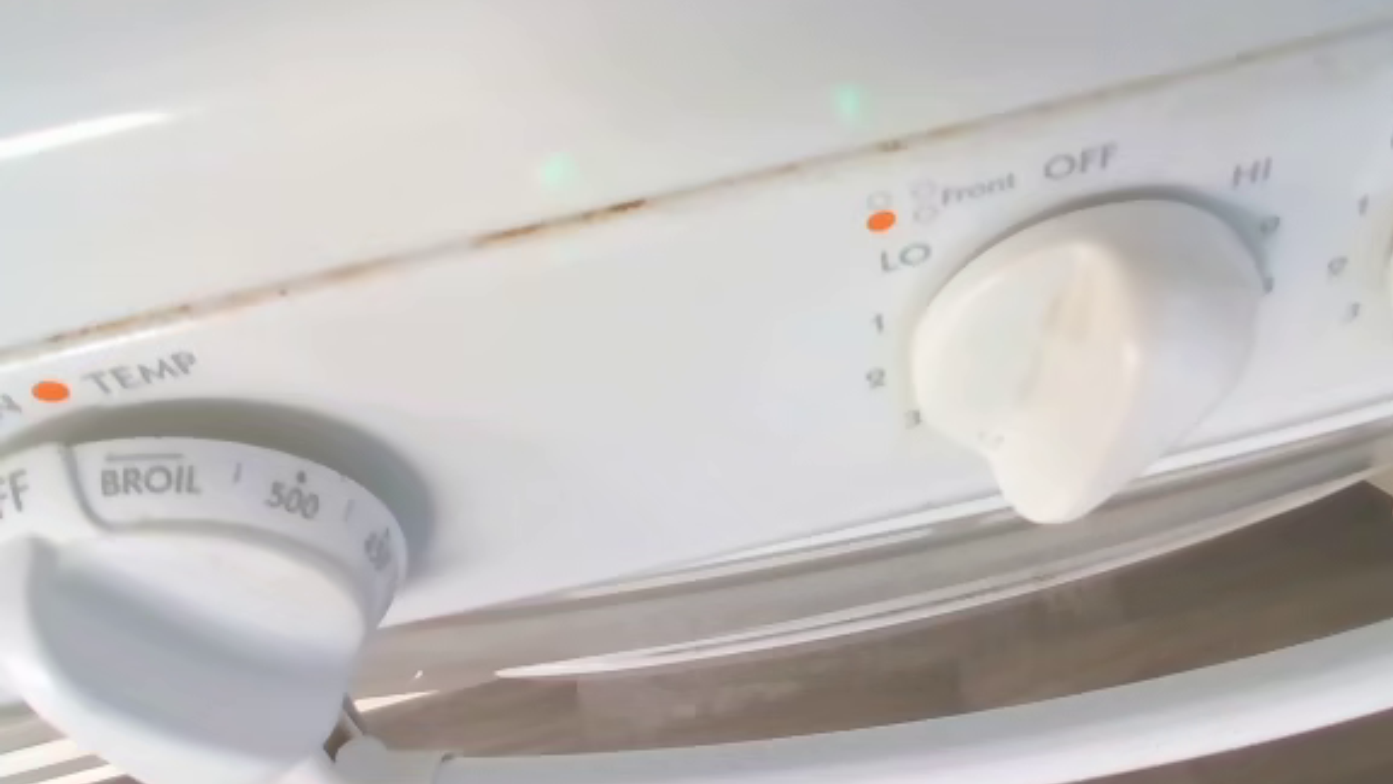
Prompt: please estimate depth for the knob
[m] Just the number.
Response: 0.188

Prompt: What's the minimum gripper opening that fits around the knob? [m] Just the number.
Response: 0.049

